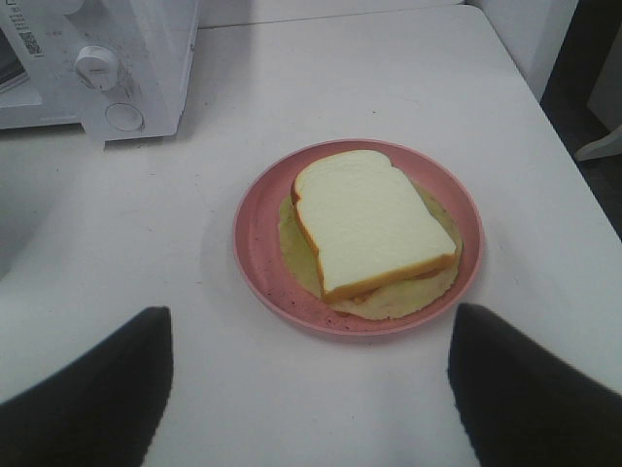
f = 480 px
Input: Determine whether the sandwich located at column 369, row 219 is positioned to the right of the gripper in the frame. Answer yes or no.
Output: Yes.
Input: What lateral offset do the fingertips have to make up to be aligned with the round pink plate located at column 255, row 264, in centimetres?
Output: 4.2 cm left.
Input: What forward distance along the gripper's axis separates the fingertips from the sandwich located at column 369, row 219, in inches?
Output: About 10.0 in.
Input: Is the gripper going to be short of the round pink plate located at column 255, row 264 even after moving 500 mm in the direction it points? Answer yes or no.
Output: No.
